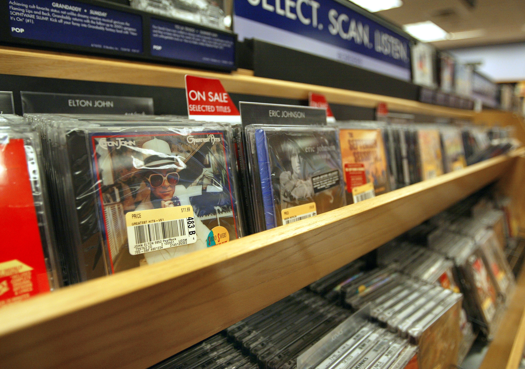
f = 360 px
**Any idea how wide the cd jewel case at (x=136, y=187) is, in meters? Just the number.**
0.136

**Work out how long the price sticker barcode at (x=160, y=228) is. Give it in meters. Just the number.**
0.050

**In this image, which is closer: the blue informational placard at (x=191, y=43) or the cd jewel case at (x=136, y=187)?**
cd jewel case

**From this vantage point, how far off is the price sticker barcode at (x=160, y=228), in meters? Just the number.**
0.267

**Give me the direct distance from the blue informational placard at (x=191, y=43) to the red "on sale" sign at (x=209, y=100). Give it in meters. Just the number.**
0.063

